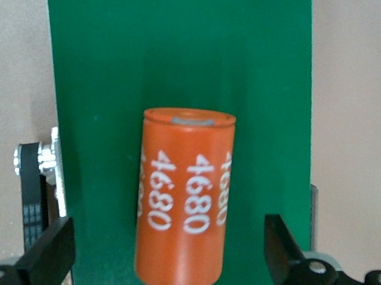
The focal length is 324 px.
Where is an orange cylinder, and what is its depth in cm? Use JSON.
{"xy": [185, 202], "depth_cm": 14.4}
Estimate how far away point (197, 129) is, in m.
0.14
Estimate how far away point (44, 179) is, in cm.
18.9
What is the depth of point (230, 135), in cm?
15.2
